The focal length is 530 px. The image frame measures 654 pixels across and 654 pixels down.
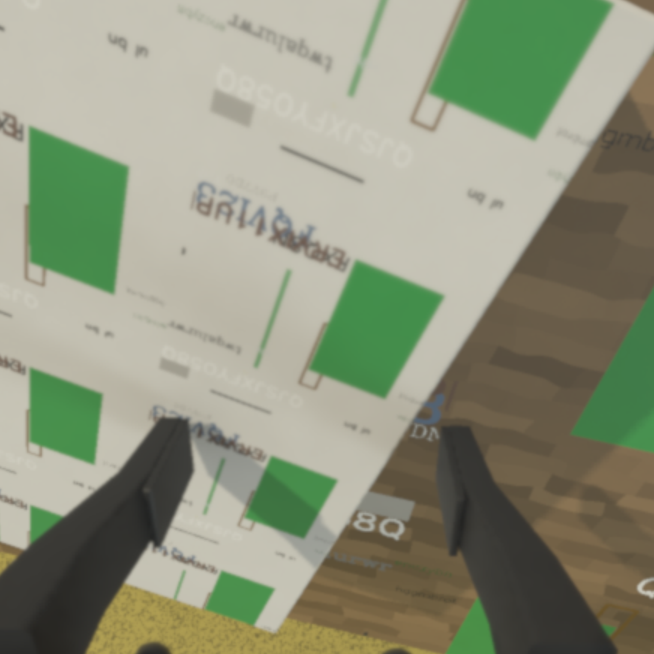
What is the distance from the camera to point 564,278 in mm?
177

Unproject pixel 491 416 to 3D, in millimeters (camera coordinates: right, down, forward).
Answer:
(69, 37, 220)

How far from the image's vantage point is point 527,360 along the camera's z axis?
20.0cm

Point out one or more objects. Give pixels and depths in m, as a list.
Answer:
- box (237, 197): 0.103 m

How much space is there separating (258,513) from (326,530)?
0.021 meters

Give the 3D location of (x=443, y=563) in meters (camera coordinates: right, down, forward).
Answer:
(0.063, 0.127, 0.288)

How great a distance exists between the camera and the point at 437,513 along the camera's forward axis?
0.866 feet

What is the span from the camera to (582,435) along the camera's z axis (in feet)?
0.709

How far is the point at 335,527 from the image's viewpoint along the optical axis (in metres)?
0.161

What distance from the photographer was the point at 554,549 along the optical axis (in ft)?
0.864

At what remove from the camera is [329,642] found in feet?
1.843

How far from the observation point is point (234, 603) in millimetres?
200
